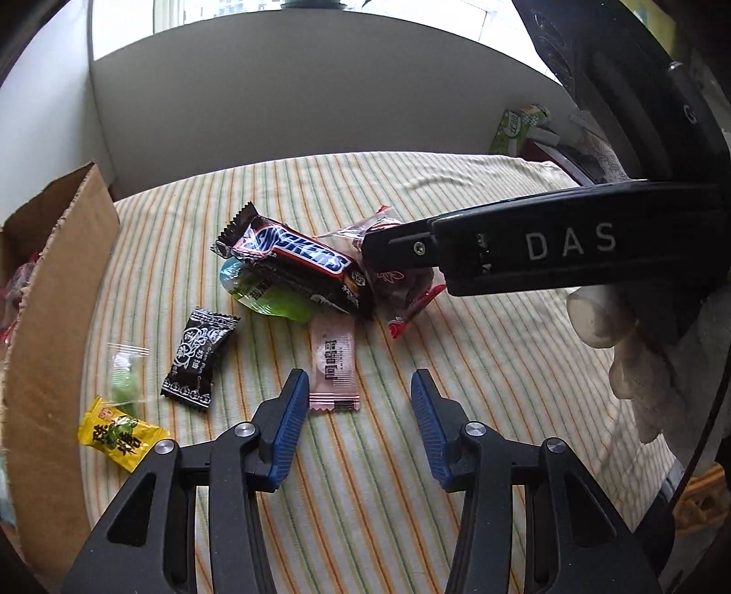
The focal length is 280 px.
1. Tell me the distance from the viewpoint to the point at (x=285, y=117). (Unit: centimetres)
about 52.2 cm
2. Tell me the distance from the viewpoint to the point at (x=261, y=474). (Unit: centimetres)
about 6.4 cm
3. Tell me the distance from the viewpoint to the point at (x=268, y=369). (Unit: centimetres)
about 12.5 cm
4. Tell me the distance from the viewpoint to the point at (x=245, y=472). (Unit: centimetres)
about 6.2 cm
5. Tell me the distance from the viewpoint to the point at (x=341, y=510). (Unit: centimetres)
about 9.1 cm
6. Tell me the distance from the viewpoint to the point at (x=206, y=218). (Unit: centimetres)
about 17.5 cm
